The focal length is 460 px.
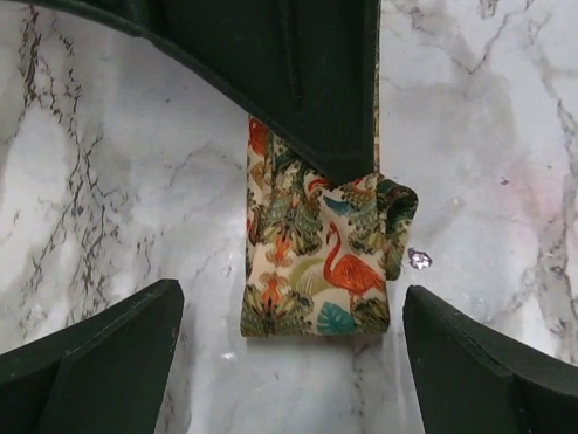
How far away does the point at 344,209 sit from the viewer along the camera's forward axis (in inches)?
5.48

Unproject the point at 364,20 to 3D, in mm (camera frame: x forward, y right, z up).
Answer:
(126, 21, 53)

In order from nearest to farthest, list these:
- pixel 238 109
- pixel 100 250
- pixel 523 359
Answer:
pixel 523 359, pixel 100 250, pixel 238 109

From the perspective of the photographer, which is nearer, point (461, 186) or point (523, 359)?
point (523, 359)

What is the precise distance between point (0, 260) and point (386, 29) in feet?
0.600

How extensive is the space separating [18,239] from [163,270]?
5.6 cm

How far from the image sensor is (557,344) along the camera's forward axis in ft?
0.529

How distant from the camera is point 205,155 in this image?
18.5 centimetres

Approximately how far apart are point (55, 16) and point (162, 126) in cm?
7.3

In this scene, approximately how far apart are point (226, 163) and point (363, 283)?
0.258 feet

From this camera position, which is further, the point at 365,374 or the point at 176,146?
the point at 176,146

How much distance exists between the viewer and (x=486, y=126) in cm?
19.1

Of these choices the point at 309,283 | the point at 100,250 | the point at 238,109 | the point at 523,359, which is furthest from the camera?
the point at 238,109

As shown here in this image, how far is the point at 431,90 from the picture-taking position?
0.196 m

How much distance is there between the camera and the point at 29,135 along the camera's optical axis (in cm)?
18.7

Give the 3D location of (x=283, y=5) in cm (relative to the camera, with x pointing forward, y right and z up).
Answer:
(12.4, -0.1, 5.6)

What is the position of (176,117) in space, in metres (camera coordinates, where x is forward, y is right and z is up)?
(0.190, -0.046, 0.040)

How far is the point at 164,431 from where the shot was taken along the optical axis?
151 mm

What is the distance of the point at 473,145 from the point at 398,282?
67 mm

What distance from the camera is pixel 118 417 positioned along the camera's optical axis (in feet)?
0.337

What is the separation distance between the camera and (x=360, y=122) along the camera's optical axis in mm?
143

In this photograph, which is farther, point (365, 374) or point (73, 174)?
point (73, 174)

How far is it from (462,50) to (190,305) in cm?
15.9
